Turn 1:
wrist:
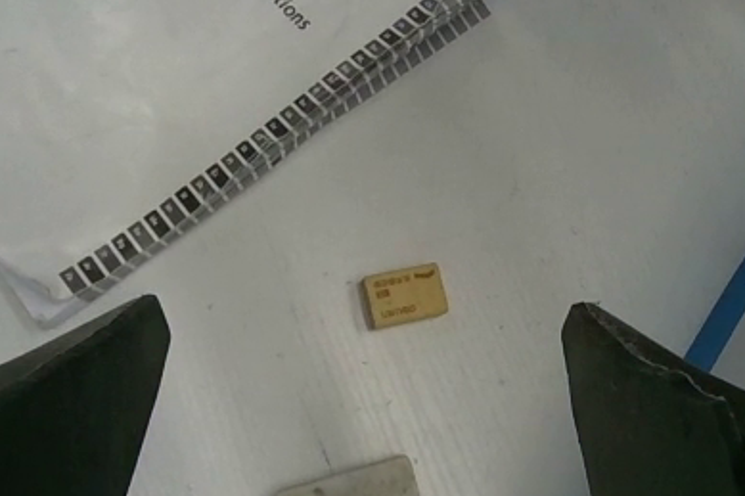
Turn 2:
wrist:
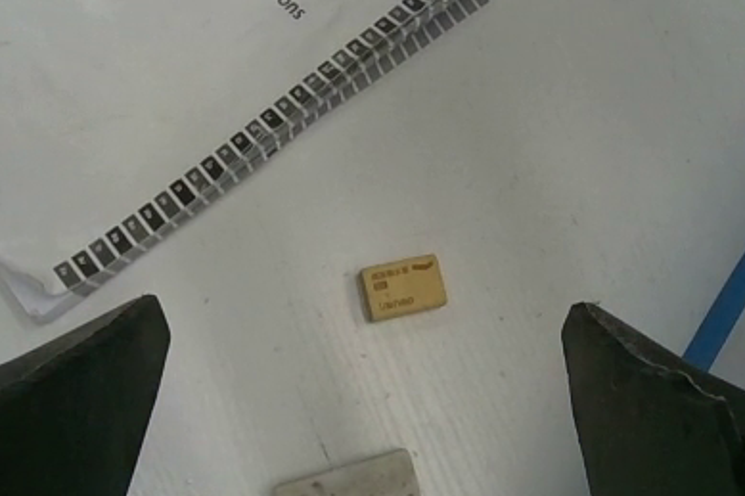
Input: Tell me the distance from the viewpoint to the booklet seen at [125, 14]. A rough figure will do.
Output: 323 mm.
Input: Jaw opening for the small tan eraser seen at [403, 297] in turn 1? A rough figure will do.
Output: 22 mm.
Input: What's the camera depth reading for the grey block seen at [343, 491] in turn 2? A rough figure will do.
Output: 288 mm.
